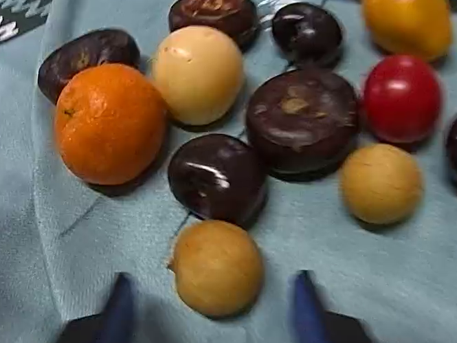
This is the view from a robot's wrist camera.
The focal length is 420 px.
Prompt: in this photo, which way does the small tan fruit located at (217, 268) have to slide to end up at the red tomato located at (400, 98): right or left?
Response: Right.

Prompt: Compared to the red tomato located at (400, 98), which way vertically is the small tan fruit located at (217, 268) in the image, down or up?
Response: Down.

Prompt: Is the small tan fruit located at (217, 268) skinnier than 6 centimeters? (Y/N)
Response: Y.

